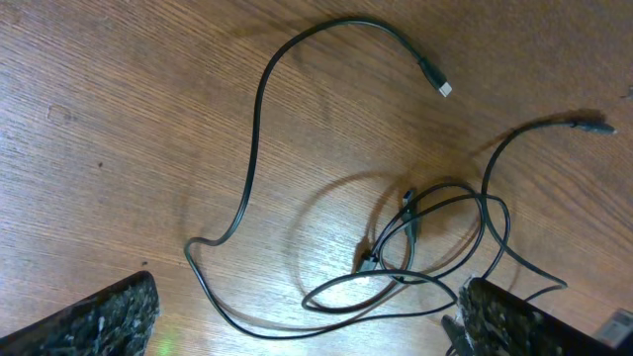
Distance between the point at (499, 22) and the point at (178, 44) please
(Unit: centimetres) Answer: I get 20.1 centimetres.
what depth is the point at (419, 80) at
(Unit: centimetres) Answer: Close to 21.5 centimetres.
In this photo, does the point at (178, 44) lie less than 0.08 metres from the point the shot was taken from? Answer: No.
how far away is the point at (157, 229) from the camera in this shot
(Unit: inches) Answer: I'd estimate 8.8 inches.
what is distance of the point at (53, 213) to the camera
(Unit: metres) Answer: It's 0.203 metres away.
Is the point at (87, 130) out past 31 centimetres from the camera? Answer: No.
